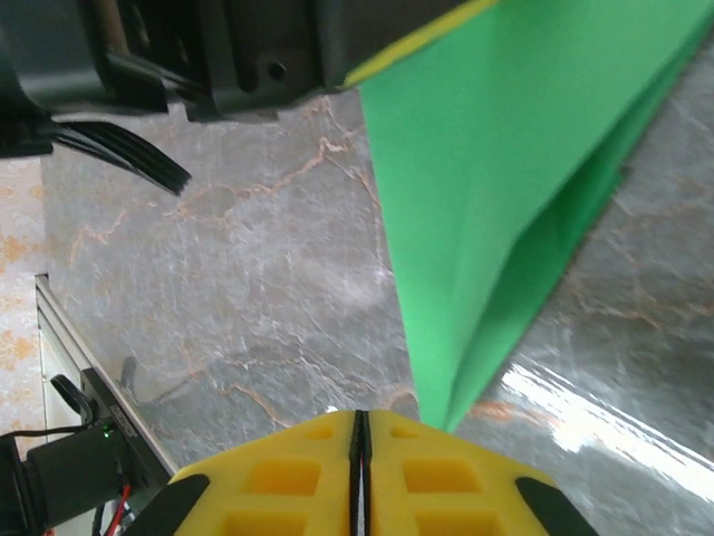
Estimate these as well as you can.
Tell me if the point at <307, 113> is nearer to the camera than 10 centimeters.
No
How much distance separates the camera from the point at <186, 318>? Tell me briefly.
About 26.6 centimeters.
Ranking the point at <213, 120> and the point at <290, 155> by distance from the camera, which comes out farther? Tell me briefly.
the point at <290, 155>
